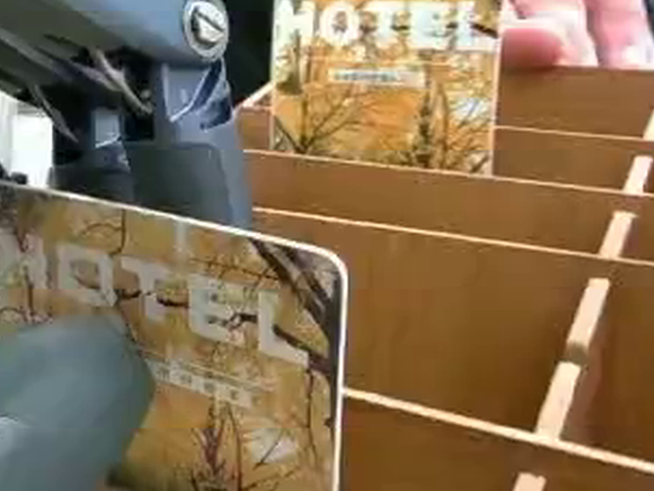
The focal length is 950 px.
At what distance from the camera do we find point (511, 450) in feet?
0.40

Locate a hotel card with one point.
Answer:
(177, 363)

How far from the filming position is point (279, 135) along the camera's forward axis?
0.23m

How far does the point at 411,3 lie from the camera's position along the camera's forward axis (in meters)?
0.21

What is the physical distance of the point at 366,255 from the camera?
0.596ft
